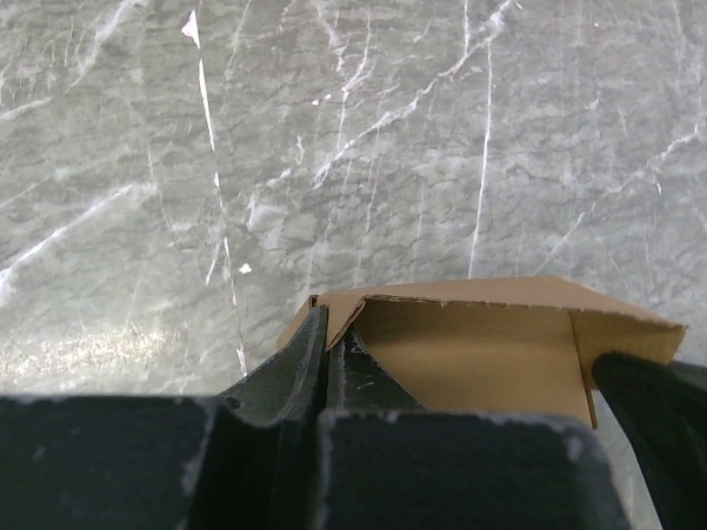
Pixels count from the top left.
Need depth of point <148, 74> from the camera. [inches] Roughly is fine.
The depth is 11in.
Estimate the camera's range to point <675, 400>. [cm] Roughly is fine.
I'd say 14cm.
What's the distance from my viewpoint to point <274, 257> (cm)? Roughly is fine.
Around 27cm.
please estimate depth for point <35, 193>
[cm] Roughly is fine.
24cm or so.
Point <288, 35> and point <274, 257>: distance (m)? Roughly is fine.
I'd say 0.16m.
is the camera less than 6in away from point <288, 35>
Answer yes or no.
No
